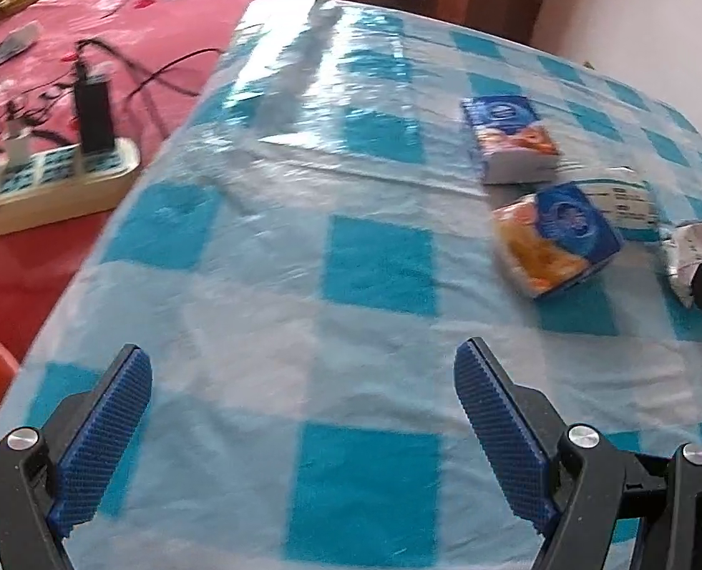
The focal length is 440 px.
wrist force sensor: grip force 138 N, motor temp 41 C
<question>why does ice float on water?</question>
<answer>Ice is less dense than liquid water, so it floats.</answer>
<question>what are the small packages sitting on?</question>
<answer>They're on a table covered with a shiny blue and white checked cloth.</answer>
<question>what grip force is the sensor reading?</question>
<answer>138 N</answer>
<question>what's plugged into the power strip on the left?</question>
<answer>A black adapter with a cable is plugged into the power strip.</answer>
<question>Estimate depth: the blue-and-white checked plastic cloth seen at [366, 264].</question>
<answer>21.1 centimeters</answer>
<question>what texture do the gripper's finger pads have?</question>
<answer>The dark blue pads have a fine ribbed texture.</answer>
